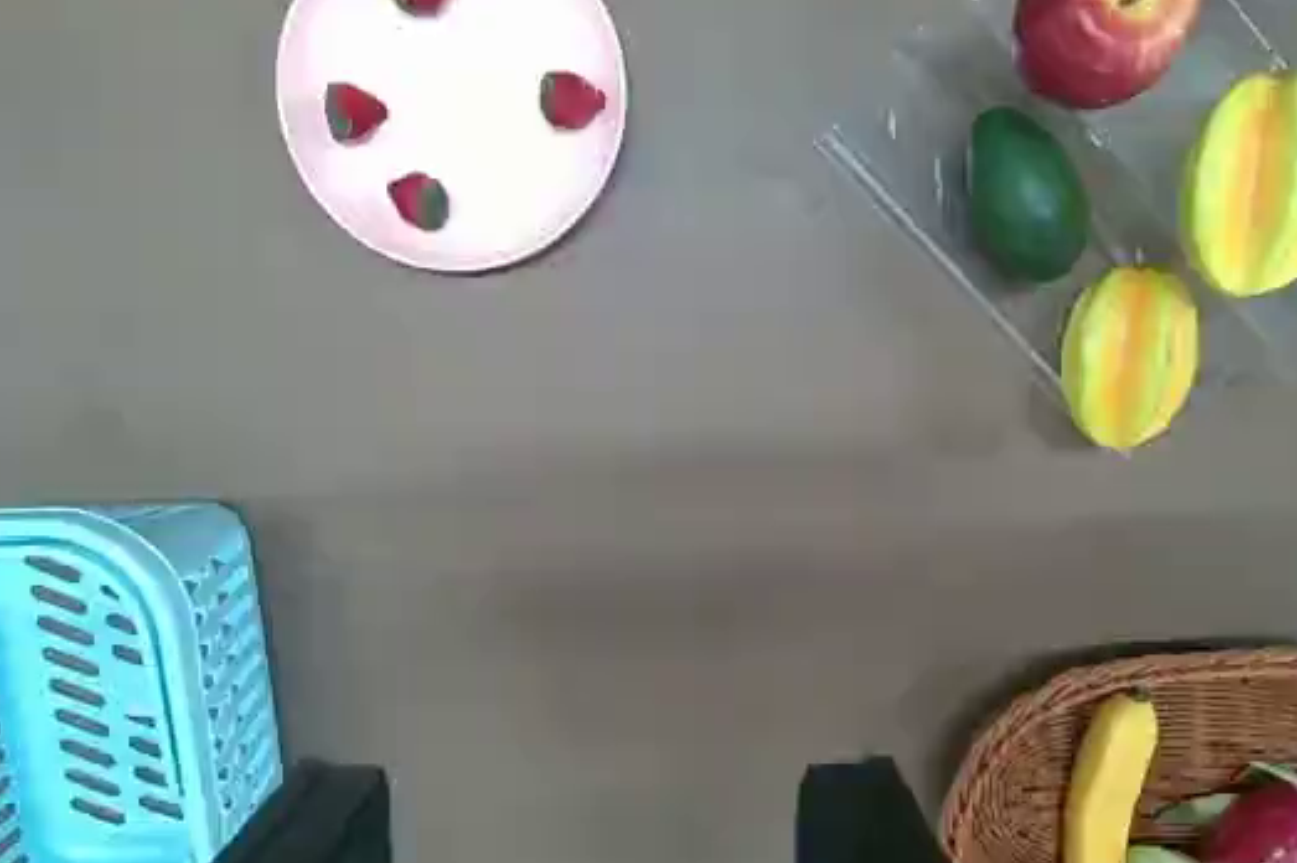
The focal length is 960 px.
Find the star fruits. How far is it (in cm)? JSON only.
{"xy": [1132, 353], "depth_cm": 52.1}
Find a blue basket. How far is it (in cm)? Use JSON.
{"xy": [35, 690], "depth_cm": 62.6}
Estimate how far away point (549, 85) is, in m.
0.544
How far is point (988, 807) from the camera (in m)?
0.634
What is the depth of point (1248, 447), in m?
0.627
